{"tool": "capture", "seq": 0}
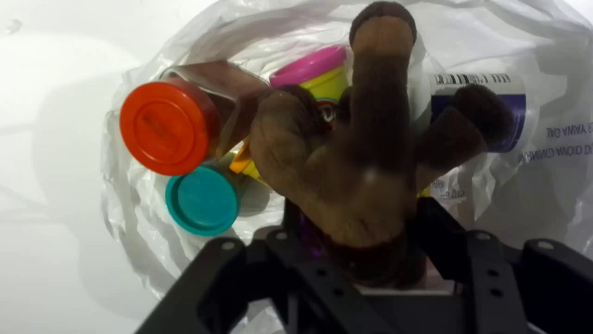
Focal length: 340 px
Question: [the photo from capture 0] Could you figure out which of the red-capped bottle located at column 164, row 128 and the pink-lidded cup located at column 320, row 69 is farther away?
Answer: The pink-lidded cup.

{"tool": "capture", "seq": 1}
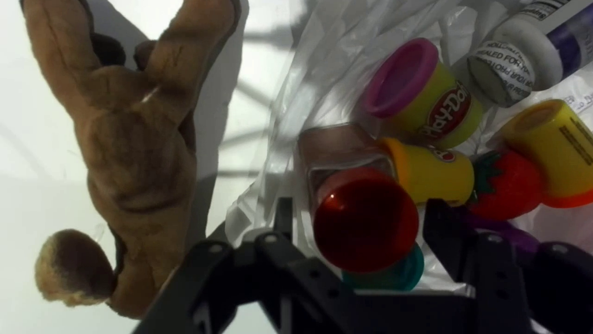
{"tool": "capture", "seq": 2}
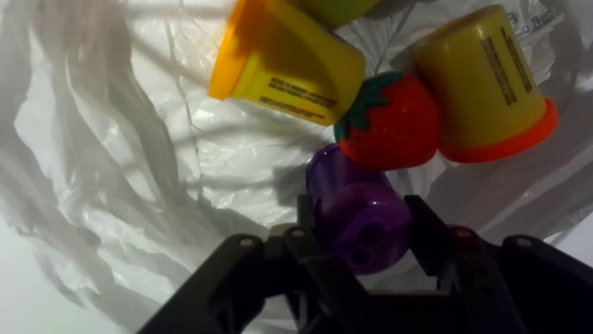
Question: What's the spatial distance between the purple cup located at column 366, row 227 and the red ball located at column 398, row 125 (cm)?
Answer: Approx. 4 centimetres.

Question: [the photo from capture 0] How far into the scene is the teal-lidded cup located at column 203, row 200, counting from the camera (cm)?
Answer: Approx. 22 centimetres.

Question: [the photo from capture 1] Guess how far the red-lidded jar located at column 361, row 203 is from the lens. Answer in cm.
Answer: Approx. 14 centimetres.

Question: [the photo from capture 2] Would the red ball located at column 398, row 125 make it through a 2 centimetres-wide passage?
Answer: No.

